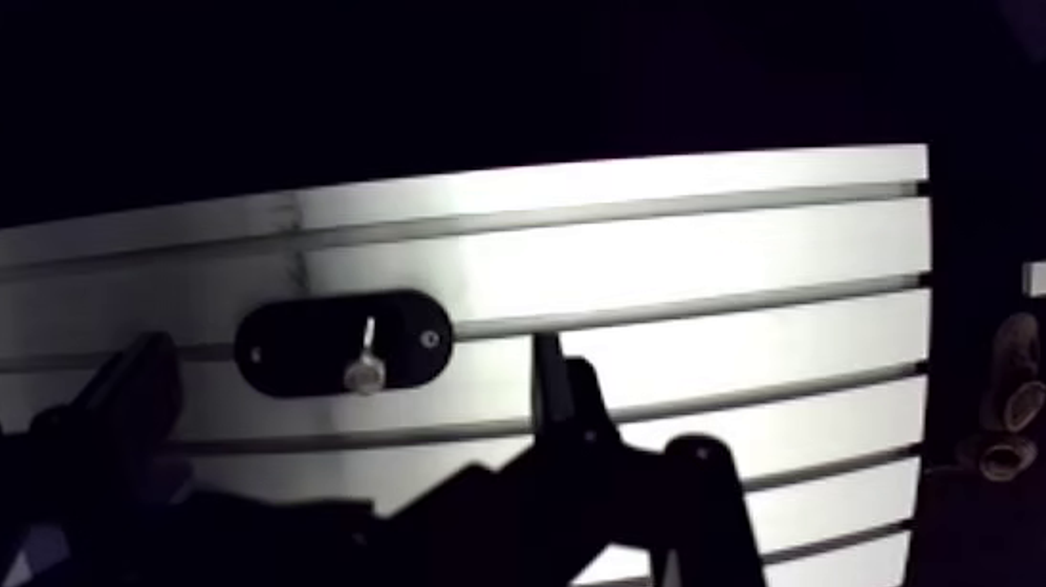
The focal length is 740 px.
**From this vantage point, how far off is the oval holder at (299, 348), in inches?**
Looks like 12.9 inches.

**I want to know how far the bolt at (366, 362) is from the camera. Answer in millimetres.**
The depth is 293 millimetres.

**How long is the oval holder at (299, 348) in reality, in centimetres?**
I'd say 10.6 centimetres.

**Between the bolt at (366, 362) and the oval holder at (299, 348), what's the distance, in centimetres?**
roughly 5.2 centimetres

